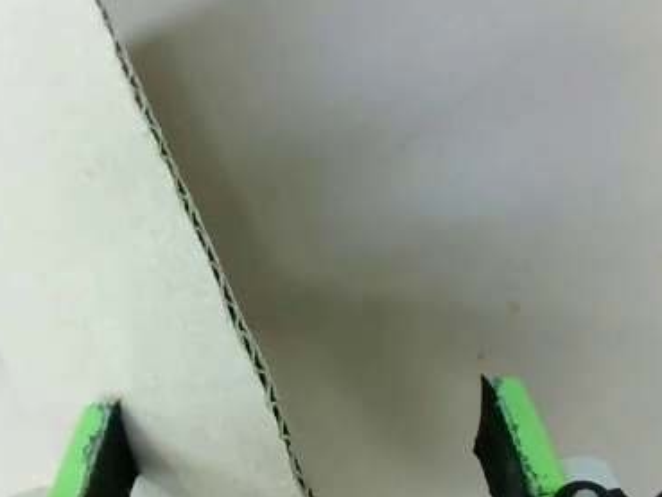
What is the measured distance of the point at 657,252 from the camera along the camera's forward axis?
26.9 cm

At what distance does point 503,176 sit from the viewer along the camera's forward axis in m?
0.27

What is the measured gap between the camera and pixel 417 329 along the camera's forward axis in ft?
0.91

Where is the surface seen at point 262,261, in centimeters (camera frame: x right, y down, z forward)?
(-2.9, 0.5, 27.8)

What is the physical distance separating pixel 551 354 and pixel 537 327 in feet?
0.05

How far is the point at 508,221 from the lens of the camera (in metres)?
0.27

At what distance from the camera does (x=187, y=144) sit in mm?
274

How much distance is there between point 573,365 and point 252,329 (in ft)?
0.47

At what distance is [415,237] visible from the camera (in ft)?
0.90

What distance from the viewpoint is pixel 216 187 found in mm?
276

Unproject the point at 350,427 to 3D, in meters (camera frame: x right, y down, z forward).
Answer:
(0.009, 0.080, 0.284)

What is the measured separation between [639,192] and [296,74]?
0.16m

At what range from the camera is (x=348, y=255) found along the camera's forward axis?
27.6 centimetres

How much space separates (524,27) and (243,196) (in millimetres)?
142

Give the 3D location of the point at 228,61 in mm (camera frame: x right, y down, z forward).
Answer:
(-43, -80, 270)

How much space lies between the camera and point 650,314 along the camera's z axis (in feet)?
0.89

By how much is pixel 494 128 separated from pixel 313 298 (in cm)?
10.6
